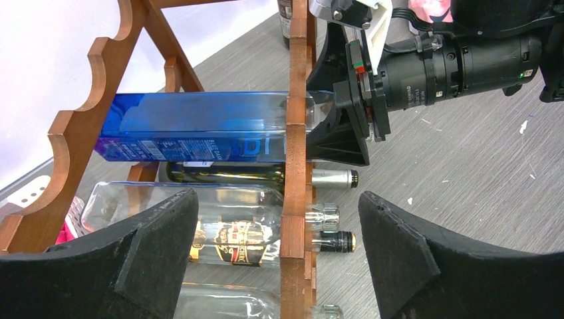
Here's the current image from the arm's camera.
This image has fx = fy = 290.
1. Tell me the gap between the fingertips and the wine rack located at [30, 227]. (Unit: m) Reply in plain English.
The gap from the gripper tips to the wine rack located at [30, 227] is around 0.198 metres.
2. What forward distance along the tool axis separates the fingertips from the blue bottle located at [202, 126], in m? Reply in plain English.
Depth-wise, along the approach, the blue bottle located at [202, 126] lies in front of the fingers by 0.142 metres.
3. how much to nudge the hand left or right for the blue bottle located at [202, 126]
(Unit: m) Reply in plain English.
To be in line with the blue bottle located at [202, 126], the fingertips should slide 0.082 metres left.
4. The gripper must shift which way to line up with the labelled wine bottle located at [218, 302], left or right? Reply in plain English.
Relative to my fingers, the labelled wine bottle located at [218, 302] is on my left.
